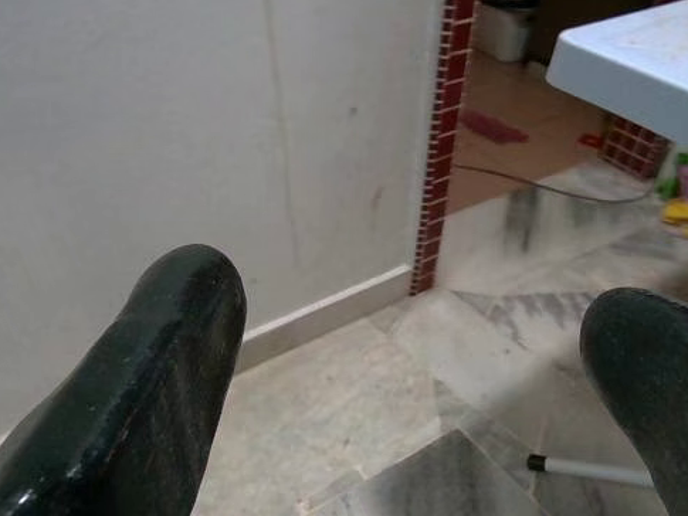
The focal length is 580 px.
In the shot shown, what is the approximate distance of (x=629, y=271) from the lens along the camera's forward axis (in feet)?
4.378

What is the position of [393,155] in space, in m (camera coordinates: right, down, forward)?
(0.090, -0.185, 1.029)

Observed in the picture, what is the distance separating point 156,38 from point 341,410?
2.180 feet

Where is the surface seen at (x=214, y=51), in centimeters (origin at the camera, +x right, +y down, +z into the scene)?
(-16.6, -26.7, 75.9)

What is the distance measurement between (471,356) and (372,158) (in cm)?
44.2

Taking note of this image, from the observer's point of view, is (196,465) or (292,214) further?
(292,214)

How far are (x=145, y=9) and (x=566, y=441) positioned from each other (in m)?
0.925

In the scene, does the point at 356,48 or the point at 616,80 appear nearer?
the point at 616,80

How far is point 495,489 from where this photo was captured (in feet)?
3.034

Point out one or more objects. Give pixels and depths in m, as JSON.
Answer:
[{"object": "white pen", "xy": [589, 468], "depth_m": 0.909}, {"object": "marble floor", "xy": [395, 492], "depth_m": 0.922}]

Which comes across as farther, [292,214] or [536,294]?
[536,294]

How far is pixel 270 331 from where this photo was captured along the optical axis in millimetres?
1078

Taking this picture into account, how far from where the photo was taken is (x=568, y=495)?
36.00 inches

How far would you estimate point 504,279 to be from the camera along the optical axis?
1.305 m

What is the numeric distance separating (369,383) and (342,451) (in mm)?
149

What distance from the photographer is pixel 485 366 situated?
111.3cm

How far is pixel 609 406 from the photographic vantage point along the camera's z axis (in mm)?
97

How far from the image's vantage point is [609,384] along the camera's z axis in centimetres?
9.5
